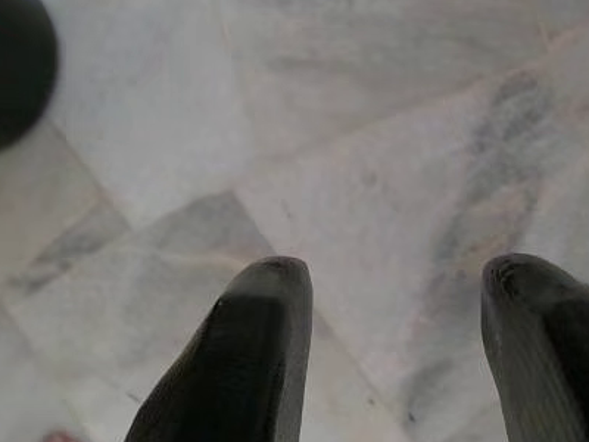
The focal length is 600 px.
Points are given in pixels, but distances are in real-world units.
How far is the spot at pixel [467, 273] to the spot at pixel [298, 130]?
24.0 cm.

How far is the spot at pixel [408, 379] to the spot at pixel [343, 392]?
7.3 cm.

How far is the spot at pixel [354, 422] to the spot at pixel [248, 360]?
61.4 cm.

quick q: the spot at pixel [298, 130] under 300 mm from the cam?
No.

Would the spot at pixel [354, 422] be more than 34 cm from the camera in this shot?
Yes.

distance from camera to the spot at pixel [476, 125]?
60.0 cm.

